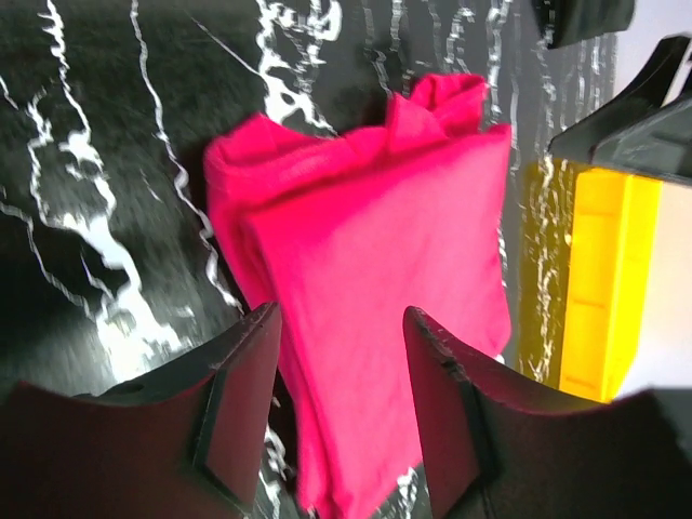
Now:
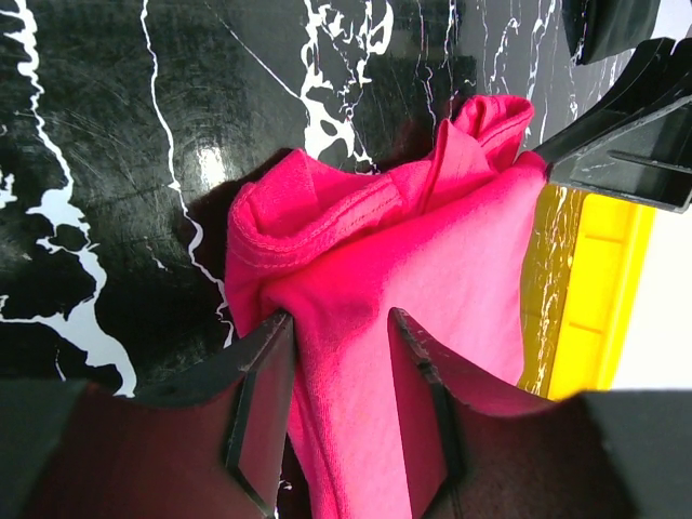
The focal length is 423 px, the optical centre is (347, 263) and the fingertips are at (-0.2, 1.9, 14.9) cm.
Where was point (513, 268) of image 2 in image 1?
[487, 230]
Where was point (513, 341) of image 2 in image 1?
[495, 300]
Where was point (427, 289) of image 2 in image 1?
[388, 233]
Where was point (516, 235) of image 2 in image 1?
[484, 198]
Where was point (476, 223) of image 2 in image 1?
[435, 181]
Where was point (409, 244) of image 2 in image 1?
[368, 193]
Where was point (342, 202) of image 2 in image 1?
[299, 151]
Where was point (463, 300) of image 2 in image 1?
[424, 245]
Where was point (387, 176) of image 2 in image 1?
[342, 137]
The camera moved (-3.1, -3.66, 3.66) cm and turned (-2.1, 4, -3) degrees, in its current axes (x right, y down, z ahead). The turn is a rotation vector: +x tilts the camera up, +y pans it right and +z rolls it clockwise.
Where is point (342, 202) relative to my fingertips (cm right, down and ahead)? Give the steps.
In image 1: (299, 151)
Lens distortion: small
Without the rotation = (299, 151) rotated by (2.1, -4, 3) degrees = (275, 130)
Shift in y = 130 − 202 = -72 px
Pixels from centre = 130 − 263 = -133 px
Depth = (focal length × move down − pixels from centre × move ahead) ÷ shift = (423 × (-3.66) − (-133) × 3.66) ÷ (-72) = (-1548.18 − (-486.78)) ÷ (-72) = -1061.4 ÷ (-72) = 14.7 cm
Right of the camera = (x − centre x) × depth ÷ focal length = (342 − 347) × 14.7 ÷ 423 = -0.2 cm
Down from the camera = (y − centre y) × depth ÷ focal length = (202 − 263) × 14.7 ÷ 423 = -2.1 cm
Offset = (right, down, depth) − fingertips = (-0.2, -2.1, 14.7) − (-0.2, 1.9, 14.9) = (0.0, -4.0, -0.2) cm
Between the fingers? no
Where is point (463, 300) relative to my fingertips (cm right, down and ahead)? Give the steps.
In image 1: (424, 245)
Lens distortion: small
Without the rotation = (424, 245) rotated by (2.1, -4, 3) degrees = (395, 233)
Shift in x = 395 − 463 = -68 px
Pixels from centre = 395 − 347 = 48 px
Depth = (focal length × move right − pixels from centre × move ahead) ÷ shift = (423 × (-3.1) − 48 × 3.66) ÷ (-68) = (-1311.3 − 175.68) ÷ (-68) = -1486.98 ÷ (-68) = 21.9 cm
Right of the camera = (x − centre x) × depth ÷ focal length = (463 − 347) × 21.9 ÷ 423 = 6.0 cm
Down from the camera = (y − centre y) × depth ÷ focal length = (300 − 263) × 21.9 ÷ 423 = 1.9 cm
Offset = (right, down, depth) − fingertips = (6.0, 1.9, 21.9) − (-0.2, 1.9, 14.9) = (6.2, 0.0, 7.0) cm
Between the fingers? no
